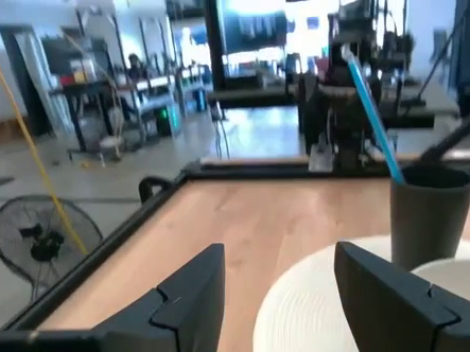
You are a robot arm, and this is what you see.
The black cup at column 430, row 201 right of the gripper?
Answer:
Yes.
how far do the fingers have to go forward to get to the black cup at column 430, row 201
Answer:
204 millimetres.
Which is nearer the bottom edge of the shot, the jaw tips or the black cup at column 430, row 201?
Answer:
The jaw tips.
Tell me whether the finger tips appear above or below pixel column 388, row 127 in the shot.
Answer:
Below.
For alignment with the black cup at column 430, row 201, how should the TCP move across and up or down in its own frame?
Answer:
Right 162 millimetres; down 61 millimetres.
